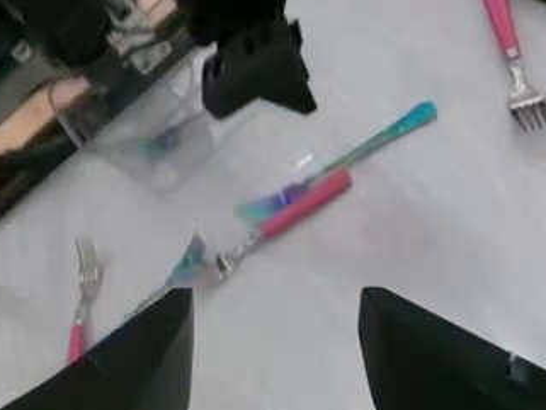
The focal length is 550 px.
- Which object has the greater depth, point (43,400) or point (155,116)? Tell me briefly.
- Point (155,116), I'd say.
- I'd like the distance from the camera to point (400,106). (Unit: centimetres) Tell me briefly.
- It's roughly 53 cm from the lens.
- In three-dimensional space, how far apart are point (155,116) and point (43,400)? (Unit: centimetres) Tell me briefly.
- Estimated: 64 cm.
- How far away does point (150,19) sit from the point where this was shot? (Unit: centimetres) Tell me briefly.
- Close to 76 cm.
